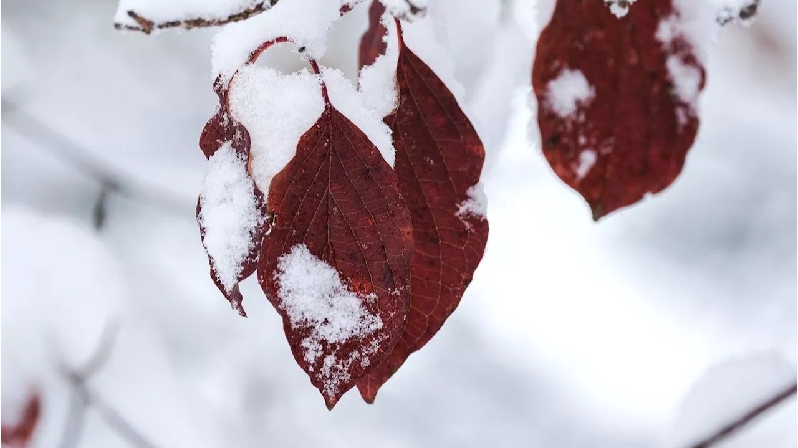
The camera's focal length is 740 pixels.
What distance separates the red leaf near (434, 205) from the spot at pixel (316, 347)?
1) 1 centimetre
2) 7 centimetres
3) 2 centimetres
4) 4 centimetres
=> 4
From where this photo was taken, how far away is the red leaf near (434, 205)?
1) 7 centimetres
2) 29 centimetres
3) 4 centimetres
4) 14 centimetres
=> 4
Tell me how far it is between the spot at pixel (588, 87) and the spot at pixel (331, 141).
1) 2 centimetres
2) 9 centimetres
3) 4 centimetres
4) 18 centimetres
=> 3
What's the camera depth reading for the spot at pixel (596, 88)?
1) 11 centimetres
2) 18 centimetres
=> 1
